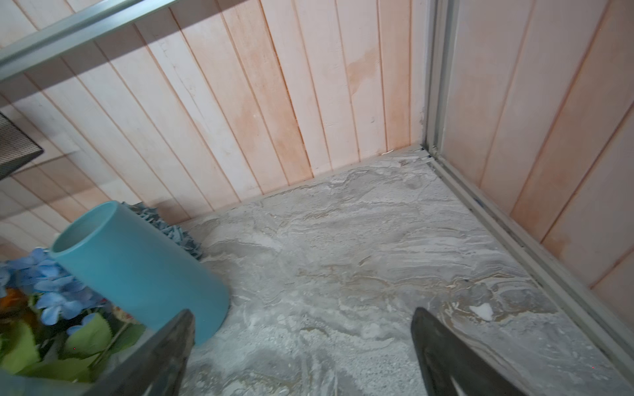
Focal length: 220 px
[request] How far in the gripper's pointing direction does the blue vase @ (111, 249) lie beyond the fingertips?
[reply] 11.2 centimeters
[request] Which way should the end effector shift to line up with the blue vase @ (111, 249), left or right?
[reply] left
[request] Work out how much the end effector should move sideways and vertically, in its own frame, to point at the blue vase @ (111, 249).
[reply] 18.4 centimeters left, 5.6 centimeters down
